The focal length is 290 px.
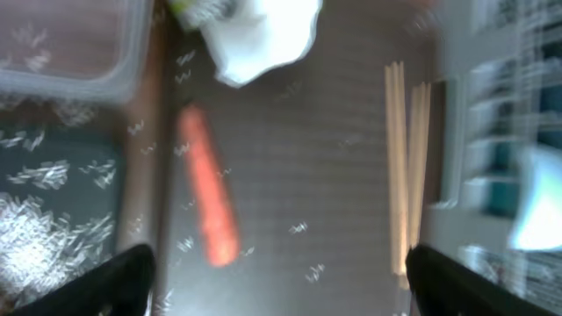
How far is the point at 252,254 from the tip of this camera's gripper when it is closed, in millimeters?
181

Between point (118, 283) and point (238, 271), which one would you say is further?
point (238, 271)

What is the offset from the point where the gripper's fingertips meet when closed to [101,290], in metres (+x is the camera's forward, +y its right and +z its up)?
(-0.029, -0.042, 0.003)

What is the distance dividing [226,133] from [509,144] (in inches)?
10.65

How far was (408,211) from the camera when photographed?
0.331m

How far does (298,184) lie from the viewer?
281 mm

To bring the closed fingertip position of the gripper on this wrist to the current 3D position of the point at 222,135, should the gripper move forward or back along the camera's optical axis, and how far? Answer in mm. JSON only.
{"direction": "forward", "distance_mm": 158}

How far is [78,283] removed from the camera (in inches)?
2.60

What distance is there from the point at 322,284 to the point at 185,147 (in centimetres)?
19.4

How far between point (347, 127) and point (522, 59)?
0.171 metres

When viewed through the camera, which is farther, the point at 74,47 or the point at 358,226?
the point at 358,226

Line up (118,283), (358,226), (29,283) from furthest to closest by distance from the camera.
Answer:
(358,226) > (29,283) > (118,283)

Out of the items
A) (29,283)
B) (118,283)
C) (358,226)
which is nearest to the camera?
(118,283)

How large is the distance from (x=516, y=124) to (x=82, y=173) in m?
0.378

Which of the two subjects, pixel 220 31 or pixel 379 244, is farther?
pixel 379 244

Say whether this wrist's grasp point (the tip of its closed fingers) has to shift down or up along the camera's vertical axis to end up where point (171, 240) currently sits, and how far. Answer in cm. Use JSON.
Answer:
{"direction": "down", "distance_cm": 3.5}

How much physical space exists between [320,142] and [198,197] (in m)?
0.131

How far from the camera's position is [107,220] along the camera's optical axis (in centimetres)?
22.1

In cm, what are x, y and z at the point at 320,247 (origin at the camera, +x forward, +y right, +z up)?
(29.2, 3.8, -9.2)

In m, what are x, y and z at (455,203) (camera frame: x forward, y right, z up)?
(0.311, 0.189, -0.049)

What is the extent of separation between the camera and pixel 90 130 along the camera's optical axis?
0.709 feet

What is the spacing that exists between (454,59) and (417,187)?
15.2cm

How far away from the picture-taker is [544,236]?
259 mm

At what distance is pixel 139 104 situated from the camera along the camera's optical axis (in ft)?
0.749

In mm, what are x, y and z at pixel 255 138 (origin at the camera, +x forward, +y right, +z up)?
(264, -26, 19)

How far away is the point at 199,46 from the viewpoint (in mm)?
244

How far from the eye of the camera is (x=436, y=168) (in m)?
0.333
